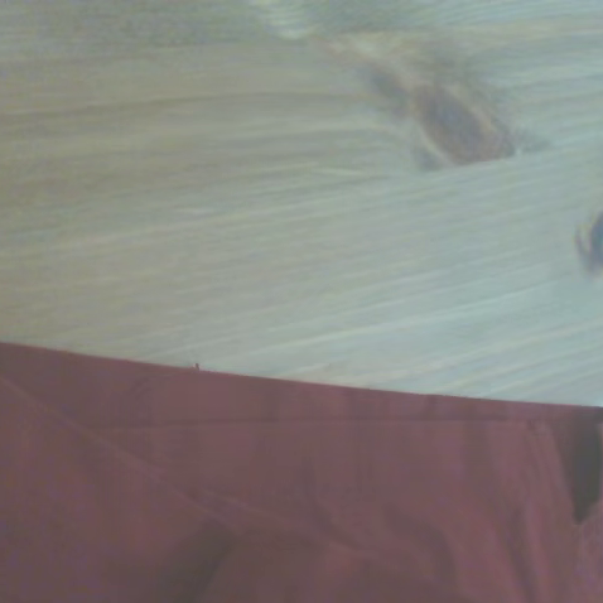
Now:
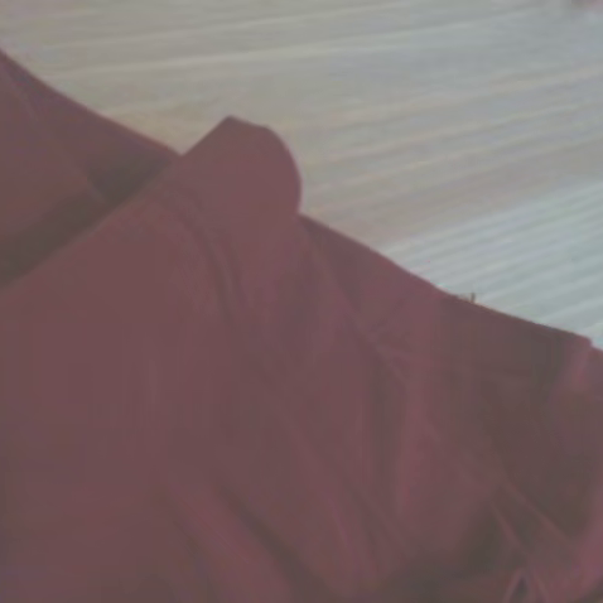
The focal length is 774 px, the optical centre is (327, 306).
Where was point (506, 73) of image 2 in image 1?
[547, 316]
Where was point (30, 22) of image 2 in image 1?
[240, 304]
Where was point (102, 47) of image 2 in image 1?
[283, 317]
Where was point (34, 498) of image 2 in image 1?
out of view
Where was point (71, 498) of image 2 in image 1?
out of view
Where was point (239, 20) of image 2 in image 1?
[368, 291]
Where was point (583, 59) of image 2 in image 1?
[602, 302]
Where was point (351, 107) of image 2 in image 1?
[440, 347]
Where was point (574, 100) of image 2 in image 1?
[595, 332]
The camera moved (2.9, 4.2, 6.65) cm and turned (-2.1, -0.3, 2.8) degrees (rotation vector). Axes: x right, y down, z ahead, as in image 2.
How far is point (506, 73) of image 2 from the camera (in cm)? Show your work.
Match in image 1: (547, 316)
Lens distortion: small
Corrected for the turn = (547, 316) rotated by (2.1, 0.3, -2.8) degrees = (551, 277)
Parallax in y = 277 - 73 = 204 px
Pixels from centre = 277 - 306 = -29 px
Depth = (focal length × move down - pixels from centre × move ahead) / parallax = (774 × 4.2 - (-29) × 6.65) / 204 = (3250.8 - (-192.85)) / 204 = 3443.65 / 204 = 16.9 cm
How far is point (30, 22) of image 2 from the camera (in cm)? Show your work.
Match in image 1: (240, 304)
Lens distortion: small
Corrected for the turn = (240, 304) rotated by (2.1, 0.3, -2.8) degrees = (243, 280)
Parallax in y = 280 - 22 = 258 px
Pixels from centre = 280 - 306 = -26 px
Depth = (focal length × move down - pixels from centre × move ahead) / parallax = (774 × 4.2 - (-26) × 6.65) / 258 = (3250.8 - (-172.9)) / 258 = 3423.7 / 258 = 13.3 cm
